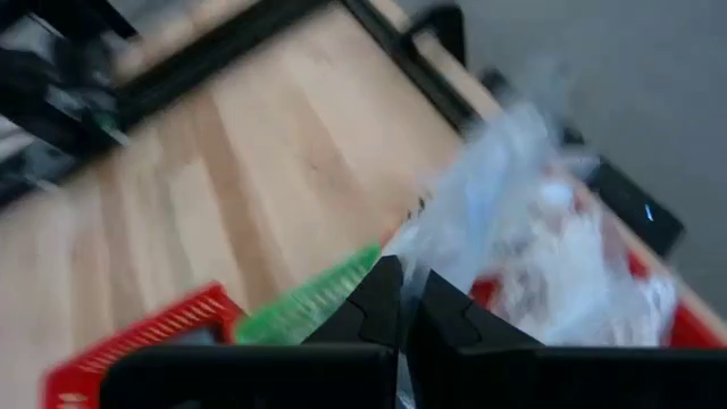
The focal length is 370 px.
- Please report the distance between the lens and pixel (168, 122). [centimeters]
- It's roughly 44.0 centimeters from the lens.
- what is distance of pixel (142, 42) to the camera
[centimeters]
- Around 53.4 centimeters.
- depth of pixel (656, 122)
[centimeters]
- It's 109.4 centimeters away.
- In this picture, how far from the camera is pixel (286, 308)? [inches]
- 9.3 inches or so.
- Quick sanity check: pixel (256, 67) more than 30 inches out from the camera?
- nope
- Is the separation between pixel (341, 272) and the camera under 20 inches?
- yep
